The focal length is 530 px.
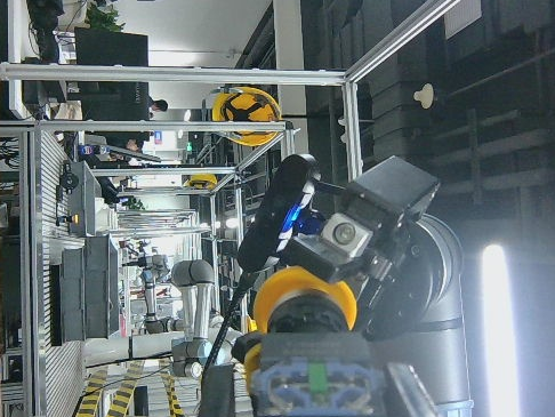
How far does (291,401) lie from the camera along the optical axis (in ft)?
0.419

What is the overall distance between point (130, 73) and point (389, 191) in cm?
122.0

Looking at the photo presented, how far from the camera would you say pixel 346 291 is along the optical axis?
25.2cm

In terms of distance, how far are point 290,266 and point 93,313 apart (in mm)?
1901

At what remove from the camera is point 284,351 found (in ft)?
0.481

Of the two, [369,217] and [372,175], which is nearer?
[369,217]

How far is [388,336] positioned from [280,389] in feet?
0.930

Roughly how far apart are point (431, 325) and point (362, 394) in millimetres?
304

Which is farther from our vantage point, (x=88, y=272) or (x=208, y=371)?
(x=88, y=272)

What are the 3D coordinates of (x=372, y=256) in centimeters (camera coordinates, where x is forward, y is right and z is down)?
(25.9, 4.6, 2.3)

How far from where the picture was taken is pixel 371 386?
0.132 meters

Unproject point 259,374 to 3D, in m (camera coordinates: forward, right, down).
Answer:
(0.137, -0.005, 0.042)

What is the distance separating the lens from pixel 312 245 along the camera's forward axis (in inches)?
13.80

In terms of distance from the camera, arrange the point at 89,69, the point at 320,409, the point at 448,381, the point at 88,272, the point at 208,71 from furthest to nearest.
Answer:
the point at 88,272 → the point at 208,71 → the point at 89,69 → the point at 448,381 → the point at 320,409

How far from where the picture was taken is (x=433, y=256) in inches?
13.03

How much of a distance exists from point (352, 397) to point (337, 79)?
55.86 inches

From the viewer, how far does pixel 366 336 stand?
1.369 ft

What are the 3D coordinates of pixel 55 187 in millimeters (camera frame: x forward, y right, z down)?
(1930, -805, -75)

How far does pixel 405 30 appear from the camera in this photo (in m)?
1.173

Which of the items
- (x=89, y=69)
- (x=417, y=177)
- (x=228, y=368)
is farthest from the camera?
(x=89, y=69)

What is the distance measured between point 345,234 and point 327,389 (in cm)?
13.0

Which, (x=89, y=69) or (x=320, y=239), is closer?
(x=320, y=239)

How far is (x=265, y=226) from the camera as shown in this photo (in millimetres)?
341
